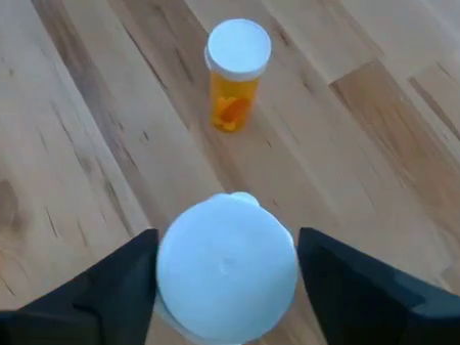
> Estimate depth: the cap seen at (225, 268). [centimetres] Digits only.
9
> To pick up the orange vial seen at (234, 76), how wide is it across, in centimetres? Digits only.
2
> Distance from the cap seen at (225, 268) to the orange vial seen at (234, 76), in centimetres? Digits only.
8
